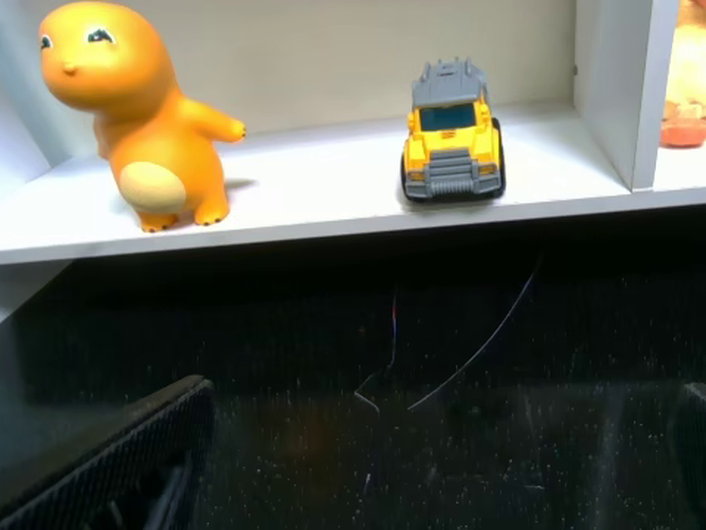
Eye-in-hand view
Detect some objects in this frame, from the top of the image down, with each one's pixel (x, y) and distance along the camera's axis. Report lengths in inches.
1. orange dinosaur figurine: [103, 59]; 10.1 in
2. yellow toy truck: [453, 146]; 10.4 in

